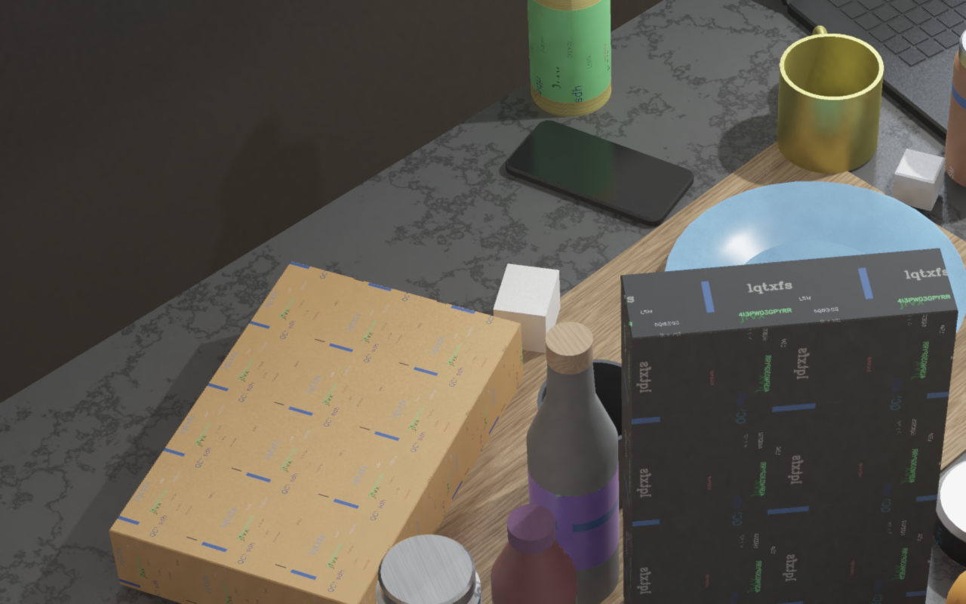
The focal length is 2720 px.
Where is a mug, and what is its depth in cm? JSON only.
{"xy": [829, 103], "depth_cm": 210.7}
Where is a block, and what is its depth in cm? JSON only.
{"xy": [530, 303], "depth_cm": 201.3}
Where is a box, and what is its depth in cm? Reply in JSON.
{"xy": [318, 445], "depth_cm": 189.4}
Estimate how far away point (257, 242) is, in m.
2.37
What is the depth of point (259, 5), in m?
2.21
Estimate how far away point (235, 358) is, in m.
1.96
